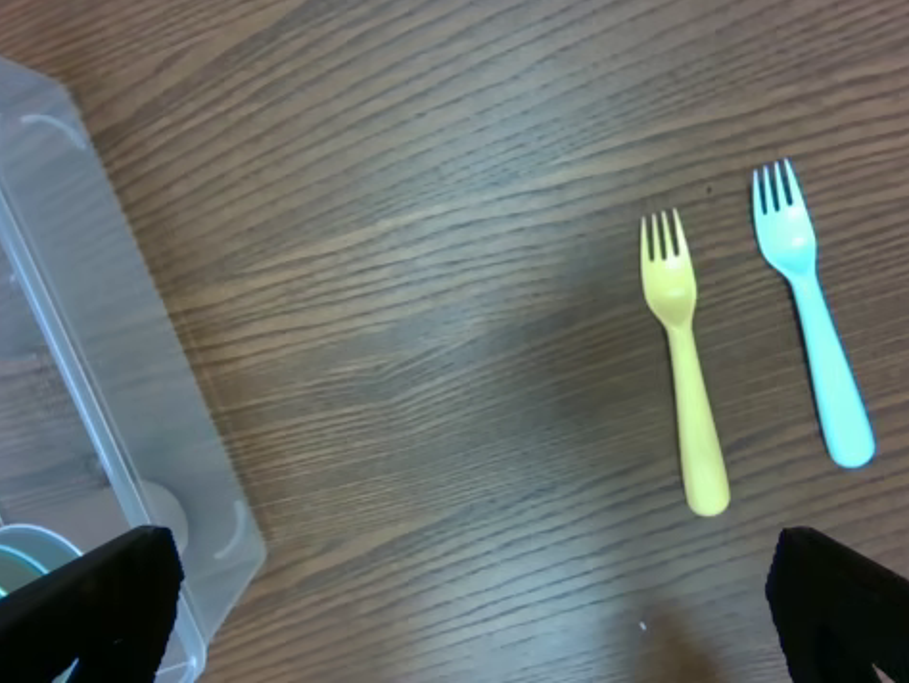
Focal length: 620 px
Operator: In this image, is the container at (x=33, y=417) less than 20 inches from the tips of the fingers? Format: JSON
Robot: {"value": true}
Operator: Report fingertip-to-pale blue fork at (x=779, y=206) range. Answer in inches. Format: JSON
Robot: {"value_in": 10.7}
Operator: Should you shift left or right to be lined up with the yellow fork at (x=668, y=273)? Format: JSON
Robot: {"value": "right"}
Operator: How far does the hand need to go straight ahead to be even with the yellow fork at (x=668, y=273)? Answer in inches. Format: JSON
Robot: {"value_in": 8.8}
